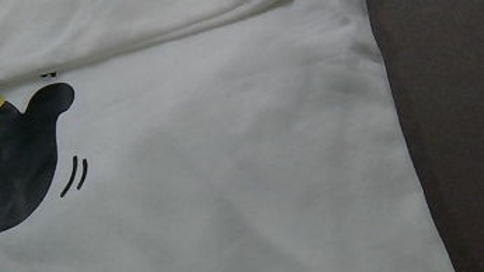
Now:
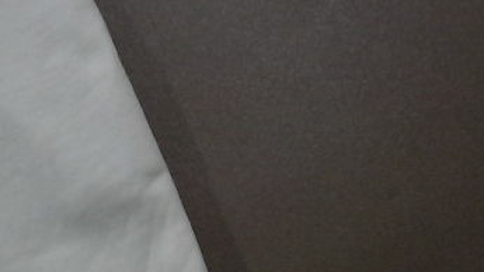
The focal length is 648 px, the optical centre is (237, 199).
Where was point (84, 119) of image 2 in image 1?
out of view
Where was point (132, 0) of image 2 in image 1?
[470, 232]
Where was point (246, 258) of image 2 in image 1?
out of view
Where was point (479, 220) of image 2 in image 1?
out of view
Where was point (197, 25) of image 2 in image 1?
out of view
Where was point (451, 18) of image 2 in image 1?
out of view
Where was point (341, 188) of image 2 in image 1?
out of view
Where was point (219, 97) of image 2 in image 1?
out of view
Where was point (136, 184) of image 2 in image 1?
out of view
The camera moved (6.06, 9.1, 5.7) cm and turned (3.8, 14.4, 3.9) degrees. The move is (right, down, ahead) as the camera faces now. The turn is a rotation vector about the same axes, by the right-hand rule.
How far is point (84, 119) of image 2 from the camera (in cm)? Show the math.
In image 1: out of view, so can't triangulate
Depth by eye ≈ 19.4 cm
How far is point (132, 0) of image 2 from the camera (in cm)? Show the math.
In image 1: (470, 232)
Lens distortion: small
With the camera's turn undone = (470, 232) rotated by (-3.8, -14.4, -3.9) degrees = (302, 263)
Parallax in y = 263 − 0 = 263 px
Pixels from centre = 263 − 199 = 64 px
Depth = (focal length × move down − pixels from centre × move ahead) ÷ parallax = (648 × 9.1 − 64 × 5.7) ÷ 263 = (5896.8 − 364.8) ÷ 263 = 5532 ÷ 263 = 21.0 cm
